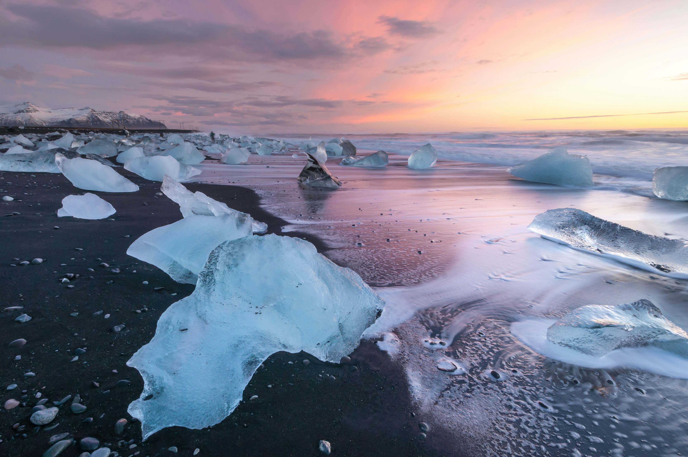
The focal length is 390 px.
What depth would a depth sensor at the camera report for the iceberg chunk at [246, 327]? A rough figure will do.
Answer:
Its depth is about 136 cm.
